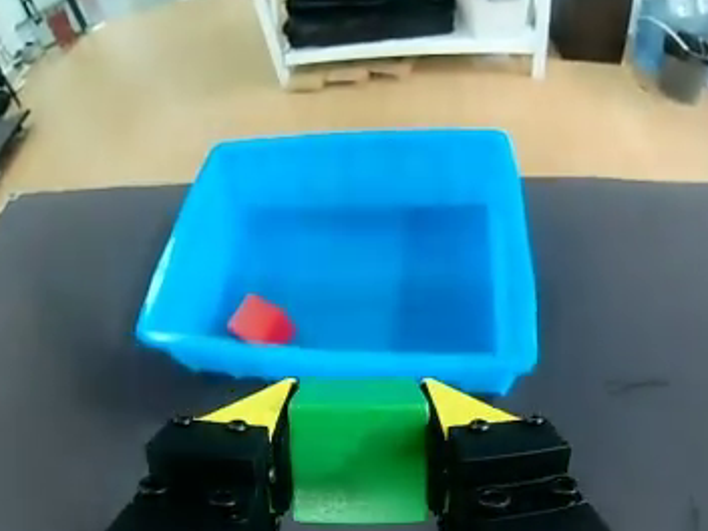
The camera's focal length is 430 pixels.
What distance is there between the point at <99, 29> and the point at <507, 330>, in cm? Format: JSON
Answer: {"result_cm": 442.1}
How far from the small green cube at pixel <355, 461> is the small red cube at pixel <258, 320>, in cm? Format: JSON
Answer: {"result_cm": 18.7}
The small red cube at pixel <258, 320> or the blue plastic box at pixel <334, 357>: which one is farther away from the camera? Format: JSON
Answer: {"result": "small red cube"}
